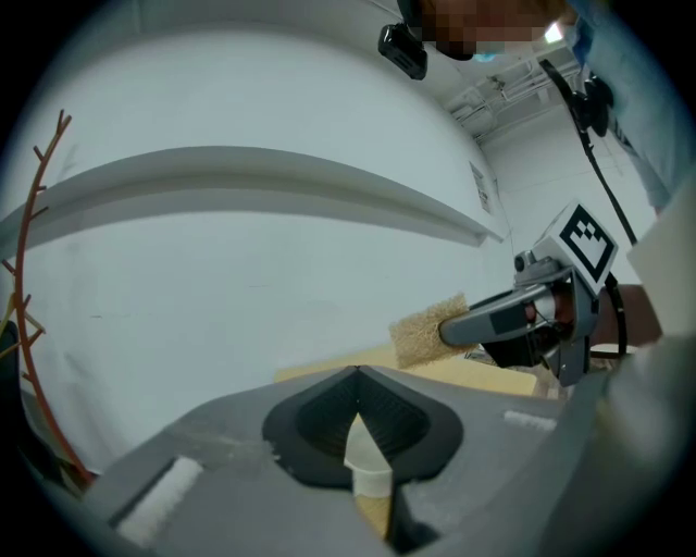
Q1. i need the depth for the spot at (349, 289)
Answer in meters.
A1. The depth is 0.69 m.

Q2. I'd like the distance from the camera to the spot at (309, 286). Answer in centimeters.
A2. I'd say 61 cm.

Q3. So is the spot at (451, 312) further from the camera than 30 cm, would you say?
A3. No

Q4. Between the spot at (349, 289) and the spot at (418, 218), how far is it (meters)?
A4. Roughly 0.63 m.

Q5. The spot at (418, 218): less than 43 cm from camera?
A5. No

